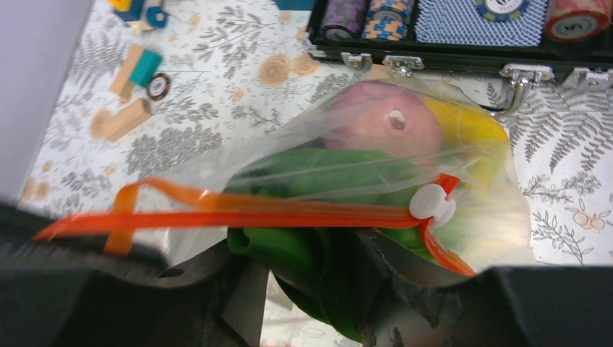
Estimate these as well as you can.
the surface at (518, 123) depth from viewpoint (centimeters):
26.3
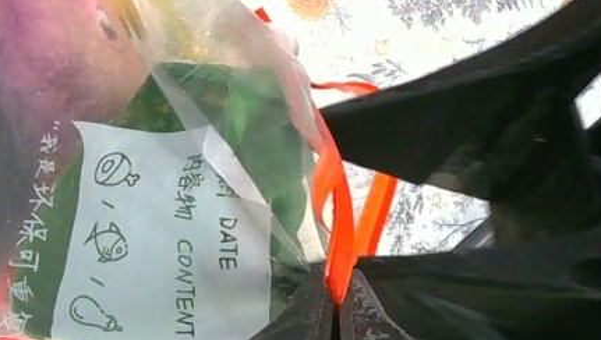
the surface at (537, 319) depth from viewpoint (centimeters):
13.8
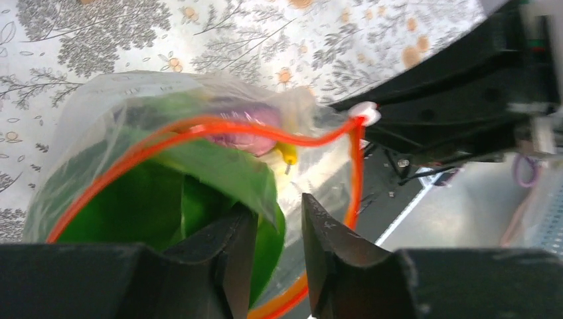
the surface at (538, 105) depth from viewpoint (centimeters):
12.9
